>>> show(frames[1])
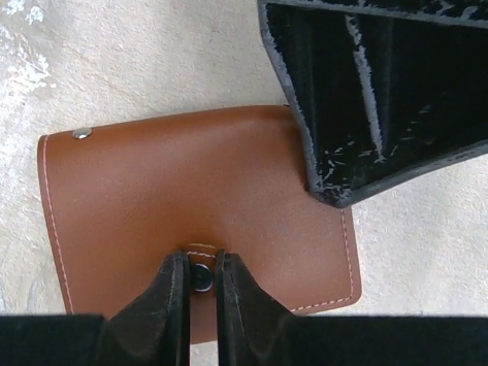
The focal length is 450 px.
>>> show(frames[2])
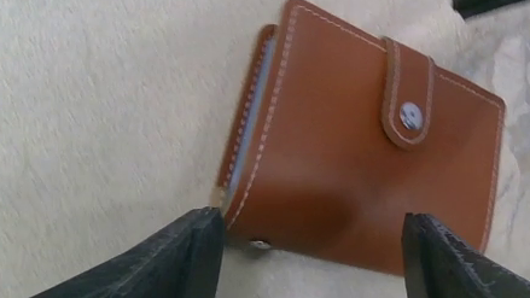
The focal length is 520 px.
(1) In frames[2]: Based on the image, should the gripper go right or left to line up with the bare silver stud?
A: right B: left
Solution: A
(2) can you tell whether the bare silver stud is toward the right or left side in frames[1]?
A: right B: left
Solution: B
